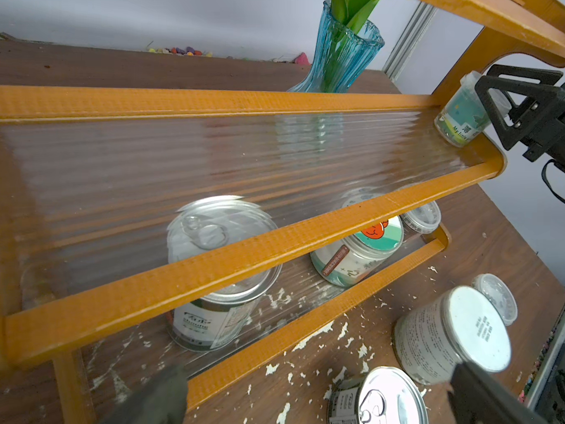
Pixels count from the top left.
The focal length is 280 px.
The gap between the jaw tips and the silver tin @ 377,407 is about 19.3 cm.
